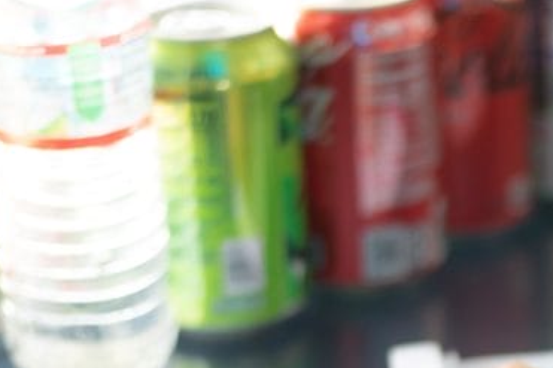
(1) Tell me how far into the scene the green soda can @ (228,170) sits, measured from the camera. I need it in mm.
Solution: approx. 981 mm
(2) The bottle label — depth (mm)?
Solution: approx. 945 mm
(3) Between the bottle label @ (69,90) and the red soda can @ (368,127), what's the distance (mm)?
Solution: approx. 120 mm
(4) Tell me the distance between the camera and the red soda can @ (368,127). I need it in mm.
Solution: approx. 1009 mm
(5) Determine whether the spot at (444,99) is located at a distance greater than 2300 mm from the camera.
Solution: no
